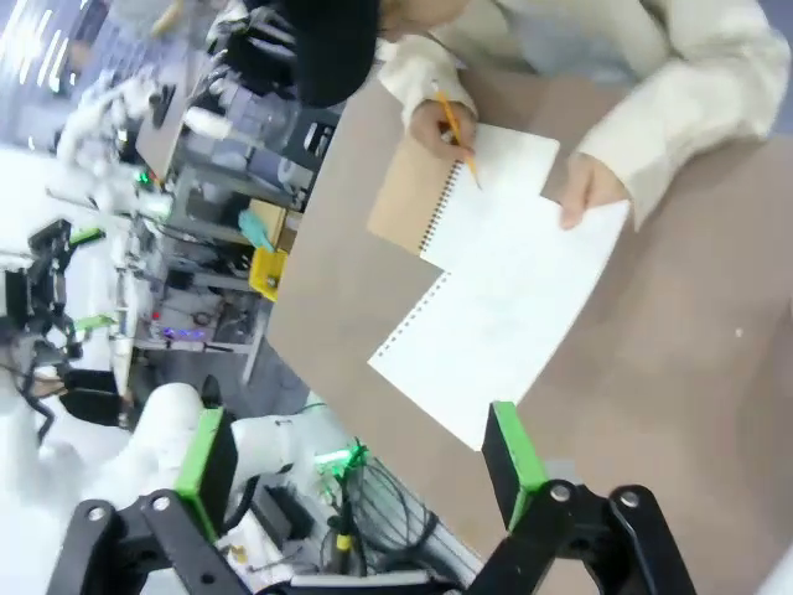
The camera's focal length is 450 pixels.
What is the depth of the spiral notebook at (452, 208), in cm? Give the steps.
Physical span ≈ 20.6 cm
Opposite edges: (431, 262), (487, 125)
Span in pixels = √((487 − 431)² + (262 − 125)²) = 148 px
Depth = focal length × physical span ÷ span in pixels = 450 × 20.6 ÷ 148 = 62.6 cm
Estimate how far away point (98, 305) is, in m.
1.95
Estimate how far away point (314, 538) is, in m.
0.97
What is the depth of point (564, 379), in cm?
46.7
